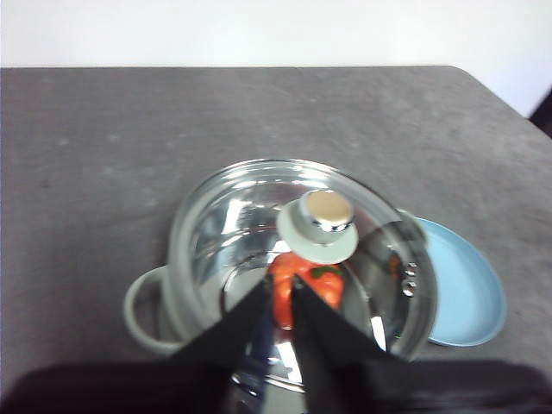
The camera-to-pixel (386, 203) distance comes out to 41.3 centimeters.
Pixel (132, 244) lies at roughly 46.8 centimeters from the camera.
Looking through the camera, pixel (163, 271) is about 31.7 centimeters away.
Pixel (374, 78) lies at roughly 92.7 centimeters from the camera.
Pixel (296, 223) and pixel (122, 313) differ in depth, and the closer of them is pixel (296, 223).
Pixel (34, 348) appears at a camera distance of 36.9 centimeters.
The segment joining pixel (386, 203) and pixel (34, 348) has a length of 37.1 centimeters.
